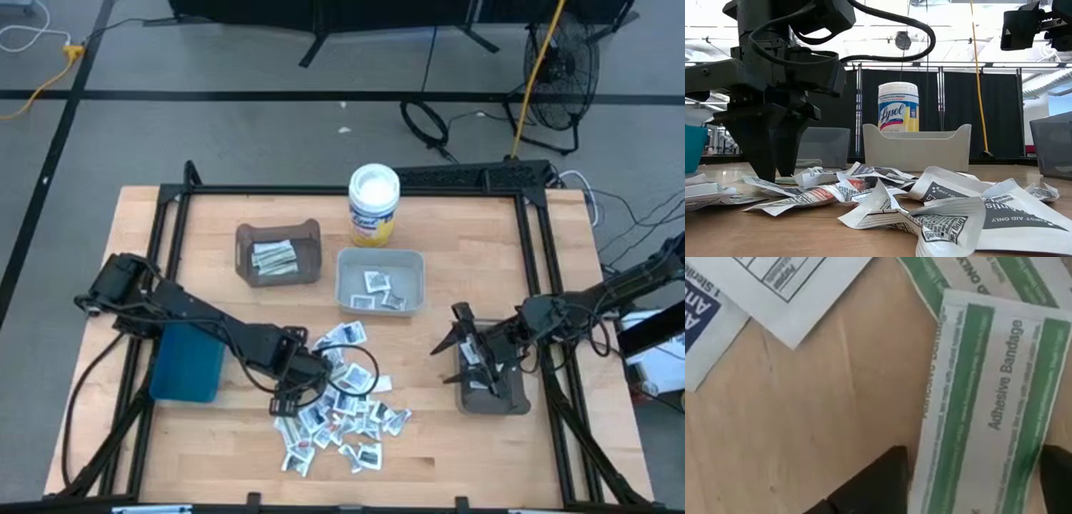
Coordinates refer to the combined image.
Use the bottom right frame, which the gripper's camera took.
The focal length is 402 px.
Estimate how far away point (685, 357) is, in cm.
8.9
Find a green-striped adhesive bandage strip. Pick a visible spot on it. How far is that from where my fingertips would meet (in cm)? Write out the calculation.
Where the fingertips would meet: at (971, 460), depth ~ 11.0 cm
Green-striped adhesive bandage strip: at (985, 442), depth ~ 9.6 cm
Ahead = object depth - fingertip depth = 9.6 - 11.0 = -1.4 cm
Right of the fingertips ~ 0.2 cm
Down from the fingertips ~ -0.6 cm
Distance = sqrt(ahead**2 + right**2 + down**2) = sqrt((-1.4)**2 + 0.2**2 + (-0.6)**2) = 1.5 cm
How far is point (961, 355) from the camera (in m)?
0.090
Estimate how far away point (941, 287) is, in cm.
8.6
